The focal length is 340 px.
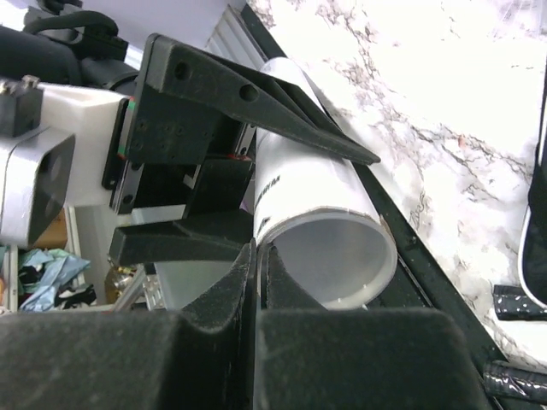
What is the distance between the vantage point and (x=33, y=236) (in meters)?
0.131

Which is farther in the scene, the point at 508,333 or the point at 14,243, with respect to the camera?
the point at 508,333

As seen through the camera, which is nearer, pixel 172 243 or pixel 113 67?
pixel 172 243

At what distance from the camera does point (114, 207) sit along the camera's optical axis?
17.9cm

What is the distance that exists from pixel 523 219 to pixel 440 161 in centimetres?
9.2

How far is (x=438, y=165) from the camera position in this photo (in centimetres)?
34.3

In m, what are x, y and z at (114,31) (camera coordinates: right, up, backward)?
(-0.127, 0.139, -0.262)

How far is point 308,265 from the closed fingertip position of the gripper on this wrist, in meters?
0.042

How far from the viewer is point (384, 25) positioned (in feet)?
1.310

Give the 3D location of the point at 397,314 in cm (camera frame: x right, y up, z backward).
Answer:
(1.2, -1.1, -3.4)

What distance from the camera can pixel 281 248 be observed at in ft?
0.567

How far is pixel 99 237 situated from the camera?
7.307ft

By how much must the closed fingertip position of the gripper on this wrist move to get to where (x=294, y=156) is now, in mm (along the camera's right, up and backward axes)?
(16, 47, -36)

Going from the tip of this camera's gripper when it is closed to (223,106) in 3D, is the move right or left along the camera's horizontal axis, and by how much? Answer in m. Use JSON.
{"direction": "left", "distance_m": 0.019}

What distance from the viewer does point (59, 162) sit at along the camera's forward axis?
138 millimetres

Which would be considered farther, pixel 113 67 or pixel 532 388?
pixel 532 388

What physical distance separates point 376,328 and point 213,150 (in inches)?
7.80

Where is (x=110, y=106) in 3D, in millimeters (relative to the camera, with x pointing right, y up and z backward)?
(-77, 47, -155)

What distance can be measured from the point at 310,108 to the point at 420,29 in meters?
0.251

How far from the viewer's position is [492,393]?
10.89 inches

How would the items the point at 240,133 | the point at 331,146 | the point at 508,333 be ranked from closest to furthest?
the point at 331,146 → the point at 240,133 → the point at 508,333

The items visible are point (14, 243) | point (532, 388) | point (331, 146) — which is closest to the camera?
point (14, 243)

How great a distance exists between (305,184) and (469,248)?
238mm

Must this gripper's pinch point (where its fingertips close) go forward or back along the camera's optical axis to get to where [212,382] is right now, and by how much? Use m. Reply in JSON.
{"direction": "back", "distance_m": 0.097}

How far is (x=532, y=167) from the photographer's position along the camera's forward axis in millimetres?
286

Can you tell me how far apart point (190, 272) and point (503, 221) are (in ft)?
1.764

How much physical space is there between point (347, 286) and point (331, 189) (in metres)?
0.059
